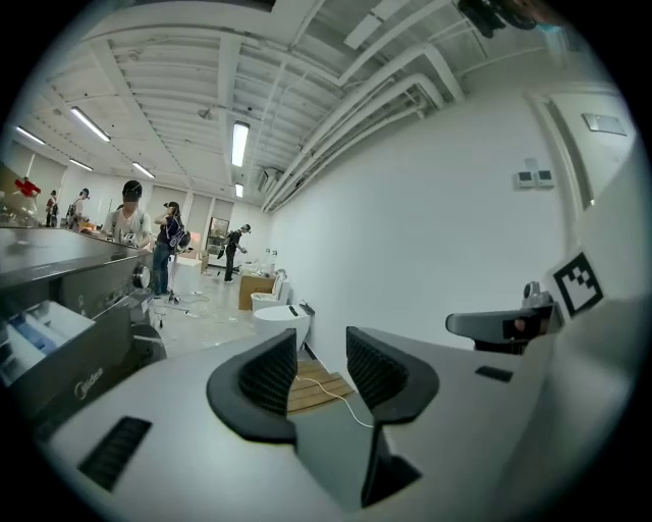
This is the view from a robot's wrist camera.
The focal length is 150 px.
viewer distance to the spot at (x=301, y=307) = 6.3ft.
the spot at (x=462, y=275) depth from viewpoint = 2.1ft.
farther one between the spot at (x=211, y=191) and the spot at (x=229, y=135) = The spot at (x=211, y=191).
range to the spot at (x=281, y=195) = 12.0ft.
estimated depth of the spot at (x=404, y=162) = 3.4ft.
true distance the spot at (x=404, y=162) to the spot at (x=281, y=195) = 10.6ft.
